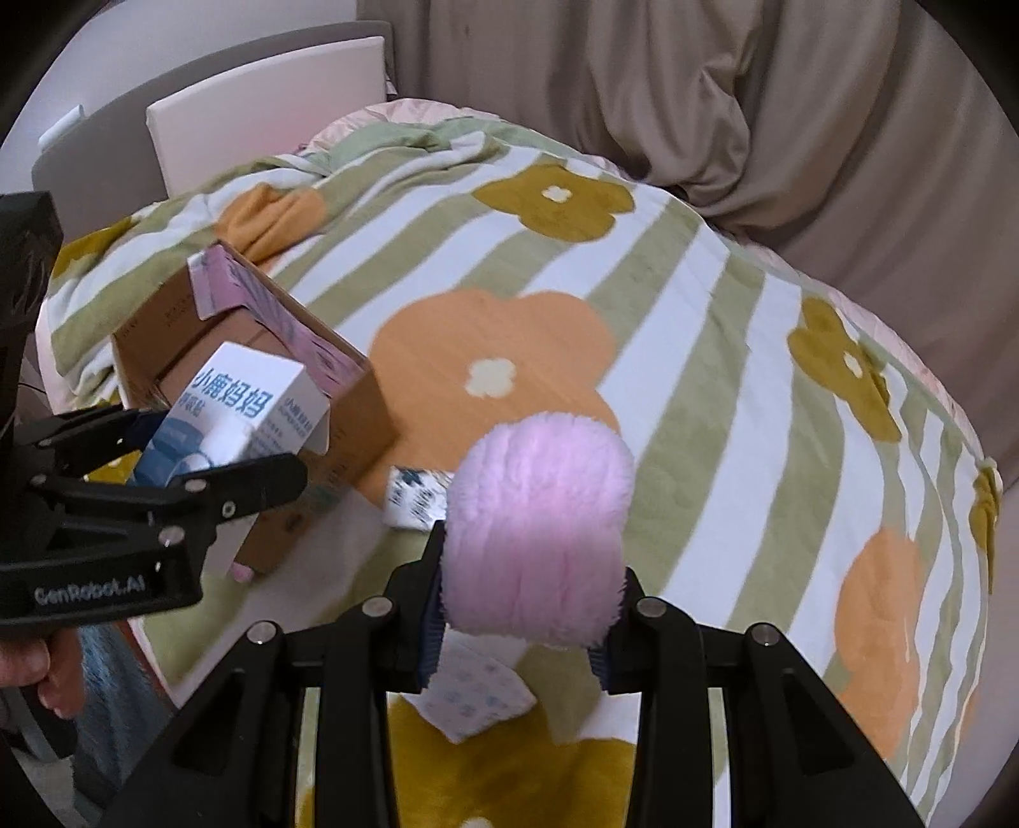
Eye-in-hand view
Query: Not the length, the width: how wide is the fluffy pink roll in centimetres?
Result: 3.8
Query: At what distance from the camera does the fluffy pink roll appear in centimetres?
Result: 8.1
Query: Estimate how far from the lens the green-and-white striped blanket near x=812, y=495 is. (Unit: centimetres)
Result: 29.6
